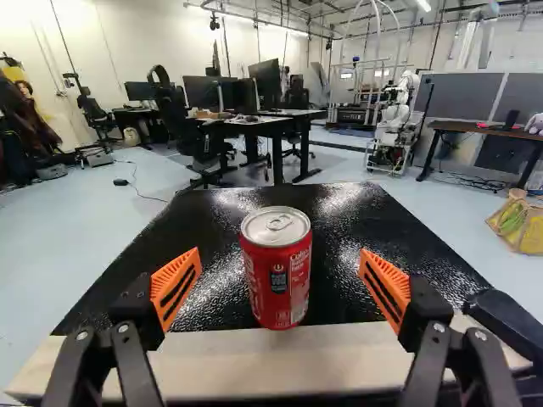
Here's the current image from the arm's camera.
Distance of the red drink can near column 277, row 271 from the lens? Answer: 15 centimetres
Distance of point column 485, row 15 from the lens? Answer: 210 centimetres
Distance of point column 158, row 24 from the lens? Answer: 424 centimetres
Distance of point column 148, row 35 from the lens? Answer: 421 centimetres
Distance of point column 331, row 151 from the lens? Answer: 394 centimetres
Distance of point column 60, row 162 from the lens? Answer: 323 centimetres
